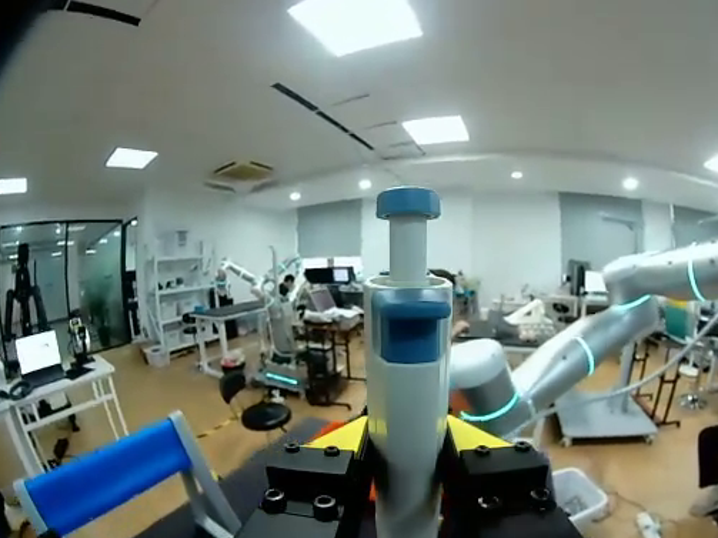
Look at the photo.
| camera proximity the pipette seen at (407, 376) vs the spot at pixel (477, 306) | the pipette seen at (407, 376) |
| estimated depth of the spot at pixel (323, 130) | 294 cm |
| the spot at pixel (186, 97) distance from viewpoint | 189 cm |
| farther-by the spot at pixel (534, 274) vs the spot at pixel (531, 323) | 268 cm |
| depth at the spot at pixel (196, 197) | 456 cm |
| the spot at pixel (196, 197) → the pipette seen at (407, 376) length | 545 cm |
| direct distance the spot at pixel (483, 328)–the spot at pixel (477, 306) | 310 cm |
